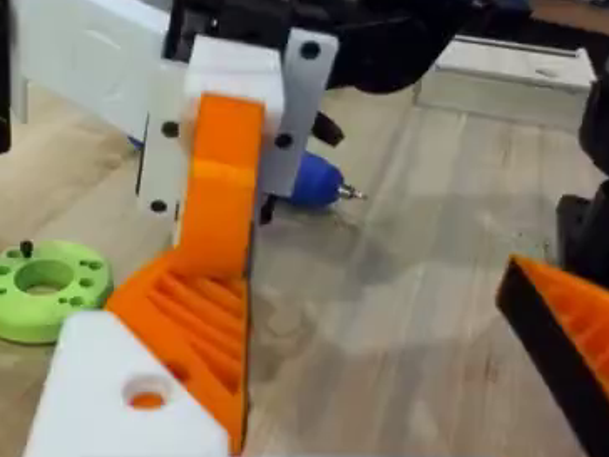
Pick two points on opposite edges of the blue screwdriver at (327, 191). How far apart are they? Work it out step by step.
Physical size ≈ 3.5 cm
Edge pixels: (319, 208), (338, 169)
Size in the image = √((338 - 319)² + (208 - 169)²) = 43 px
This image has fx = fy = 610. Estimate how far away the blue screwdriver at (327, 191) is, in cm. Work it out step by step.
Depth = focal length · physical size / size in the image = 610 · 3.5 / 43 = 49.7 cm
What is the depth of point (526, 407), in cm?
36.6
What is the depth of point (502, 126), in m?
0.693
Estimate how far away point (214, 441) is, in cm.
12.4
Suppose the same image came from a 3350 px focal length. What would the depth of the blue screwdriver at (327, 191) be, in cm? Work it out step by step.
Depth = focal length · physical size / size in the image = 3350 · 3.5 / 43 = 272.7 cm
